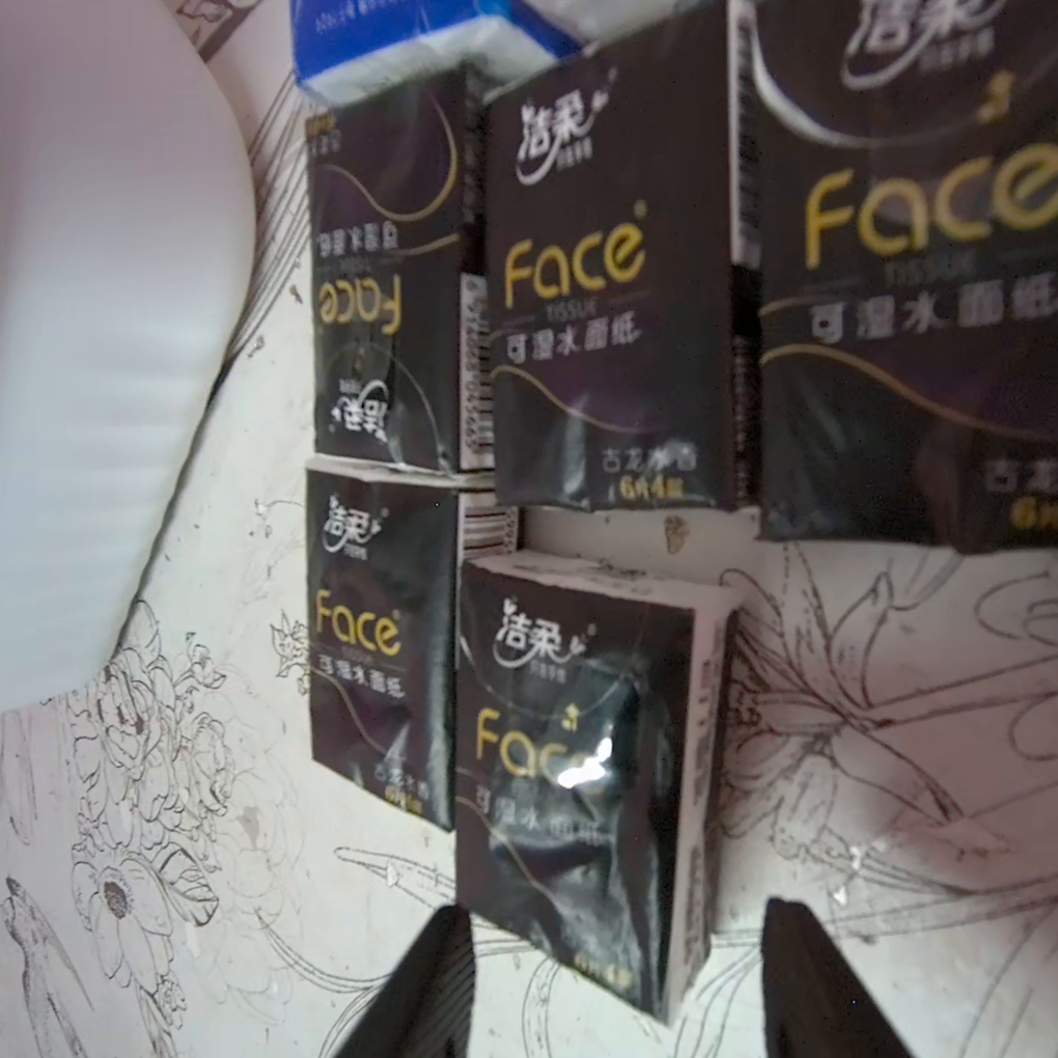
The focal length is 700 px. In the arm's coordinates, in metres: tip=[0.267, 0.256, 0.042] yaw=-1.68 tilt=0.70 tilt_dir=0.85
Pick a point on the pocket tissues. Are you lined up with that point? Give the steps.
Pocket tissues: pixel (576, 295)
Where the gripper would land if lowered vertically: (673, 897)
Gap right in the picture ≈ -0.015 m
Gap up in the picture ≈ 0.085 m
Picture right, in the arm's axes = (cos(yaw), sin(yaw)) = (cos(-1.68), sin(-1.68)) = (-0.109, -0.994)
Picture up, in the arm's axes = (-sin(yaw), cos(yaw)) = (0.994, -0.109)
Move = gap right × picture right + gap up × picture up = -0.015 × (-0.109, -0.994) + 0.085 × (0.994, -0.109) = (0.086, 0.006) m
Target = tip + move = (0.267, 0.256) + (0.086, 0.006) = (0.353, 0.262) m
Distance to move = √(0.086² + 0.006²) = 0.086 m
Lined up (within 0.02 m)? 0.086 ≥ 0.02, so no
